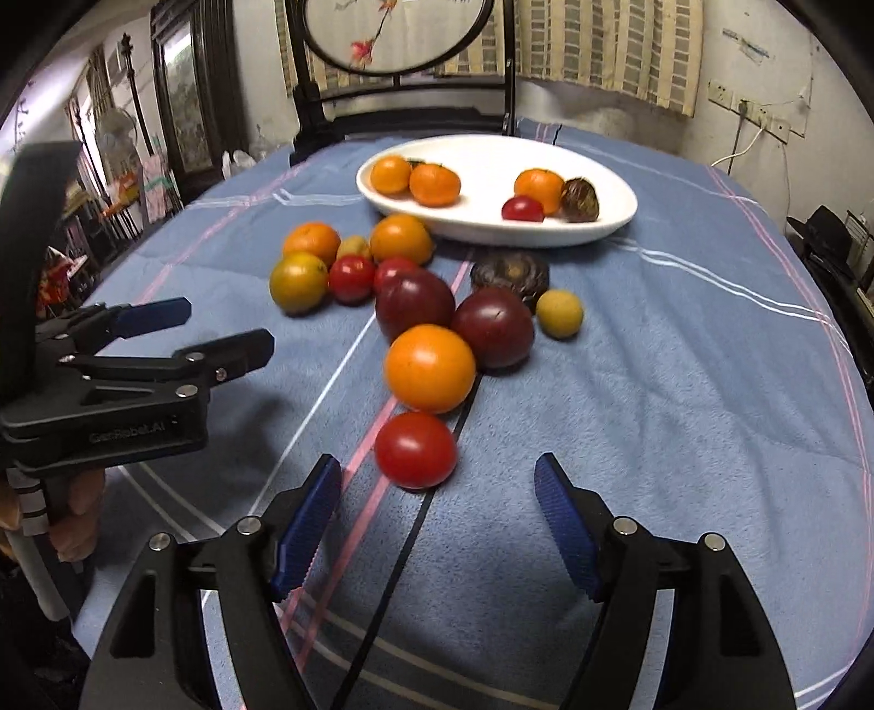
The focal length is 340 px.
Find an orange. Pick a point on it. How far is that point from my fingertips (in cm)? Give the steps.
Where the fingertips would meet: at (441, 464), depth ≈ 12.9 cm
Orange: at (429, 368), depth ≈ 13.0 cm
Forward = object depth - fingertip depth = 13.0 - 12.9 = 0.1 cm
Right of the fingertips ≈ -0.5 cm
Down from the fingertips ≈ -3.8 cm
Straight-line distance = √(forward² + right² + down²) = √(0.1² + (-0.5)² + (-3.8)²) = 3.8 cm
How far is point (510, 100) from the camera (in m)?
0.340
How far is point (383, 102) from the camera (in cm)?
94.0
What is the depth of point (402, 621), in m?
0.095
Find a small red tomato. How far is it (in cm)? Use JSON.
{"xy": [350, 277], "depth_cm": 18.7}
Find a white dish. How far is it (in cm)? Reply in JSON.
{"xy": [486, 164], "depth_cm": 32.9}
